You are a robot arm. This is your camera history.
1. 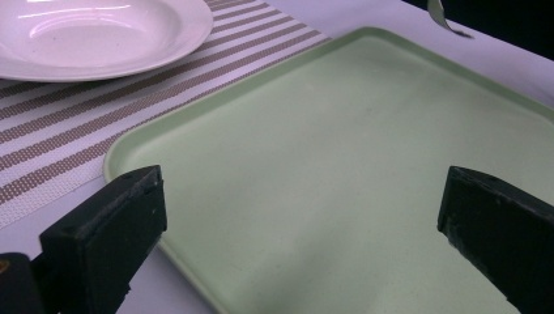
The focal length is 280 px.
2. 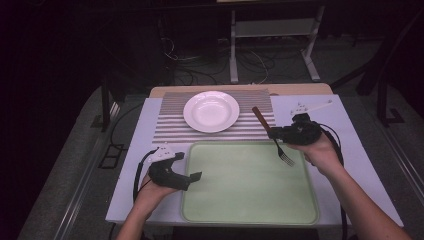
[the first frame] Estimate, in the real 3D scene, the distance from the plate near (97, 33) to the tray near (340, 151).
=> 25 centimeters
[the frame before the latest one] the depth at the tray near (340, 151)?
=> About 22 centimeters.
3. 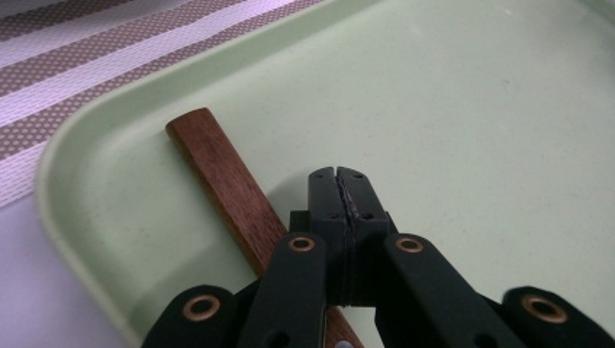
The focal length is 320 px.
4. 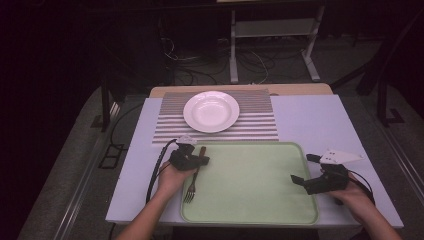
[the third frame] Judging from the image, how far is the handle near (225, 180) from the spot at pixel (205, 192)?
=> Roughly 1 centimeter.
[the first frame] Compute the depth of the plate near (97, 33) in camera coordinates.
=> It's 27 centimeters away.
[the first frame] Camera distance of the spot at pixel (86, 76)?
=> That's 18 centimeters.
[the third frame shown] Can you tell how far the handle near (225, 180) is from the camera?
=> 10 centimeters or so.
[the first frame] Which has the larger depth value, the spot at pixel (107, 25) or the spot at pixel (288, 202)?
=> It would be the spot at pixel (107, 25).
